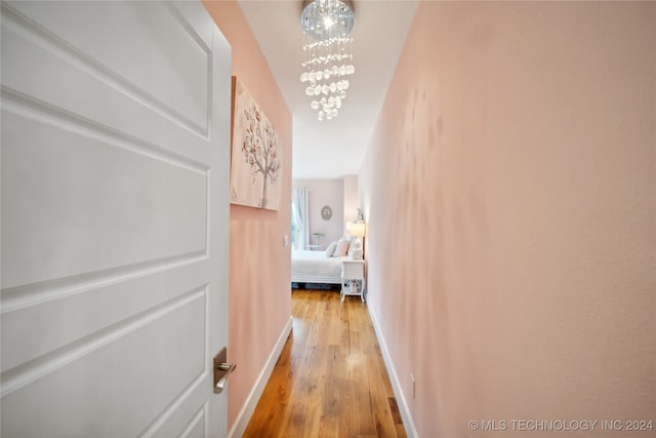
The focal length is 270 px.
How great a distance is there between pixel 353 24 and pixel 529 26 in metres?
1.23

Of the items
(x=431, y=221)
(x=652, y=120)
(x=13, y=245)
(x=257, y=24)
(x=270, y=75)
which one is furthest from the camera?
(x=270, y=75)

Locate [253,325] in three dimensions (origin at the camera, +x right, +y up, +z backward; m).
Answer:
(-0.53, -0.76, -1.88)

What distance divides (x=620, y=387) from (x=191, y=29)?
51.2 inches

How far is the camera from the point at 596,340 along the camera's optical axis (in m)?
0.53

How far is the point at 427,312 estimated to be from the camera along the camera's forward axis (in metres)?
1.36

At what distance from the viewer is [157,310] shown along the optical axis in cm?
63

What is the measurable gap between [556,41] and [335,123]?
9.80 feet

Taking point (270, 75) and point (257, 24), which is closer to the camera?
point (257, 24)

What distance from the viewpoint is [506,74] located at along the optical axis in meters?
0.74

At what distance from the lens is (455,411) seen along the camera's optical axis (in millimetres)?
1010

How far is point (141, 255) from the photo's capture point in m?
0.59

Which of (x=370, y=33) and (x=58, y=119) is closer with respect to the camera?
(x=58, y=119)

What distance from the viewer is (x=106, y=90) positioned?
1.62ft

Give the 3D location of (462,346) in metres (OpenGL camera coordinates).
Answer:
(0.49, -0.46, -0.97)

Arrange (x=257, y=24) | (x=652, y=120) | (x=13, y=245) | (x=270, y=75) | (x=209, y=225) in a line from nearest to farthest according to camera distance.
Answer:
(x=13, y=245) → (x=652, y=120) → (x=209, y=225) → (x=257, y=24) → (x=270, y=75)

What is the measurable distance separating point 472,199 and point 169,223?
93cm

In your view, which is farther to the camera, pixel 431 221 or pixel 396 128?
pixel 396 128

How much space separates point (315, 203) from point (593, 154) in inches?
303

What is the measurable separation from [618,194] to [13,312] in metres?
0.99

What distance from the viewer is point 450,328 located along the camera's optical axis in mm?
1082

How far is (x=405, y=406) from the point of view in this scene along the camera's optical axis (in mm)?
1694

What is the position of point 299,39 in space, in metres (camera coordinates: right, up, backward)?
(-0.19, 1.24, -1.83)
